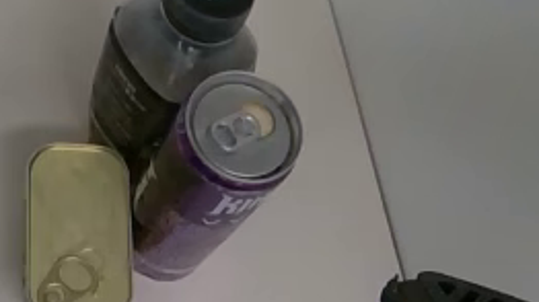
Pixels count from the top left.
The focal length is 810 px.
the can at pixel (231, 146) grasp width:
51mm
far object the bottle vs the gold tin:
The gold tin
est. distance the can at pixel (231, 146) to the bottle at pixel (175, 33):
63mm
